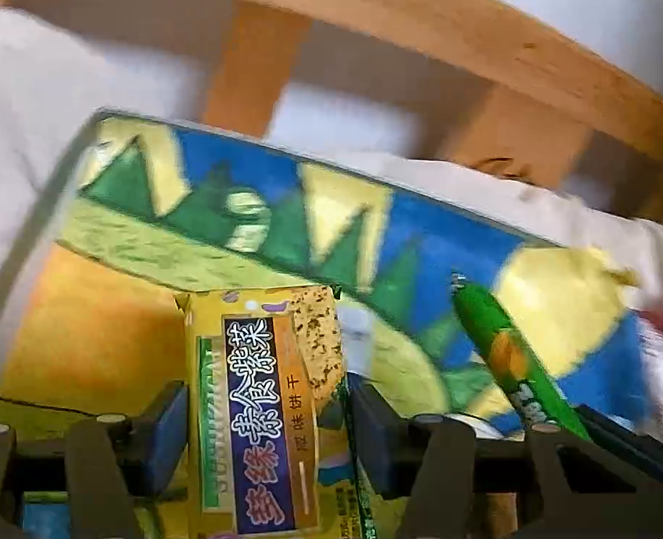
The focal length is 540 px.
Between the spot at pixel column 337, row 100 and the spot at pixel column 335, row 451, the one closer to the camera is the spot at pixel column 335, row 451.
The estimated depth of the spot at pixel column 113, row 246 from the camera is 0.261 m.
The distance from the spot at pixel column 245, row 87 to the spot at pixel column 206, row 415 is 0.246 m.
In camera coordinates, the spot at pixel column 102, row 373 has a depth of 0.224 m.
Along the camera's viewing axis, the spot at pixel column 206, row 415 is 0.142 m out.
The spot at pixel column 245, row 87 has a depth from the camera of 0.329 m.
